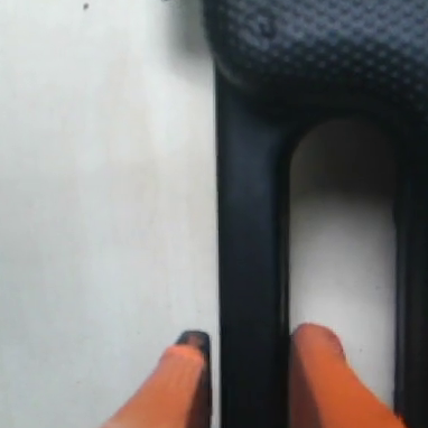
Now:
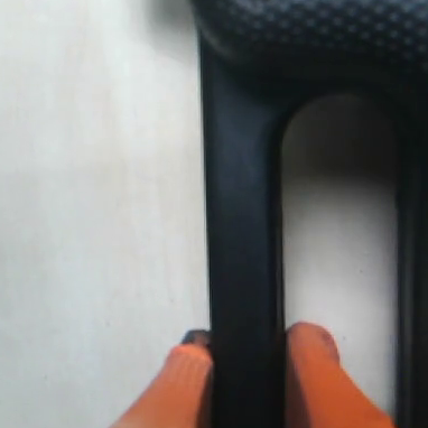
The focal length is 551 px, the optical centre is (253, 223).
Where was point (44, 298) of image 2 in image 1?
[78, 306]
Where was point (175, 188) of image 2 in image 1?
[202, 205]
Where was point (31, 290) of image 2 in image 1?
[67, 298]
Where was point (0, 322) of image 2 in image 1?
[37, 327]
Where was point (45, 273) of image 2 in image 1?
[80, 283]
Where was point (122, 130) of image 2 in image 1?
[155, 151]
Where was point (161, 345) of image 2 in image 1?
hidden
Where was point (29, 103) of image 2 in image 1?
[71, 126]
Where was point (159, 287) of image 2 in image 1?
[185, 297]
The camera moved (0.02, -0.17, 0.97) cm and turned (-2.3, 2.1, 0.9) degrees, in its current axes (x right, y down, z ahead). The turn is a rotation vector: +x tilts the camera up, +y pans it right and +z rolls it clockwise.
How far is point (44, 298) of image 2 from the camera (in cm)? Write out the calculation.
Same point in image 1: (78, 306)
Lens distortion: small
Corrected for the turn = (78, 306) rotated by (2.3, -2.1, -0.9) degrees = (58, 287)
Parallax in x = 58 − 44 = 14 px
Pixels from centre = 58 − 253 = -195 px
Depth = (focal length × move right − pixels from centre × move ahead) ÷ parallax = (551 × 0.02 − (-195) × 0.97) ÷ 14 = (11.02 − (-189.15)) ÷ 14 = 200.17 ÷ 14 = 14.3 cm
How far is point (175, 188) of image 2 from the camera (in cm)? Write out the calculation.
Same point in image 1: (202, 205)
Lens distortion: small
Corrected for the turn = (202, 205) rotated by (2.3, -2.1, -0.9) degrees = (181, 184)
Parallax in x = 181 − 175 = 6 px, too small to triangulate
Depth ≈ 13.6 cm
